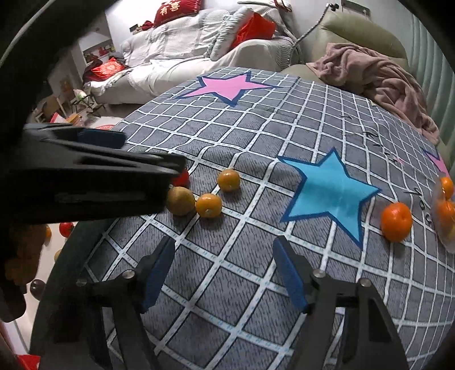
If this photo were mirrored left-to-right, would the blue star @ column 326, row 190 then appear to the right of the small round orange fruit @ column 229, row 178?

No.

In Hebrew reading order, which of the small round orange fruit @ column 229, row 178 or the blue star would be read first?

The blue star.

